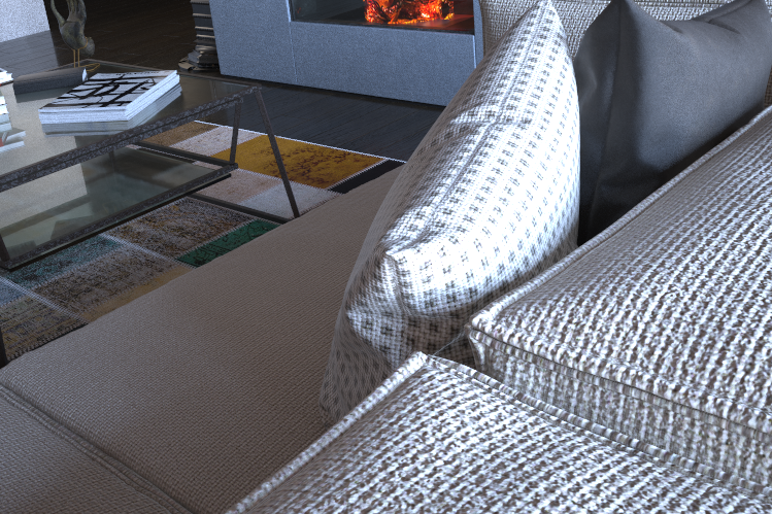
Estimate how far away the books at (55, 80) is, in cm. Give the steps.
Opposite edges: (13, 84), (88, 74)
Real size ≈ 20.3 cm
Size in pixels = √((88 - 13)² + (84 - 74)²) = 76 px
Focal length ≈ 910 px
Distance = focal length · real size / size in pixels = 910 · 20.3 / 76 = 243.1 cm
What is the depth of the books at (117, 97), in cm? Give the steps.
Opposite edges: (39, 117), (178, 75)
Real size ≈ 34.9 cm
Size in pixels = √((178 - 39)² + (117 - 75)²) = 145 px
Distance = focal length · real size / size in pixels = 910 · 34.9 / 145 = 219.0 cm
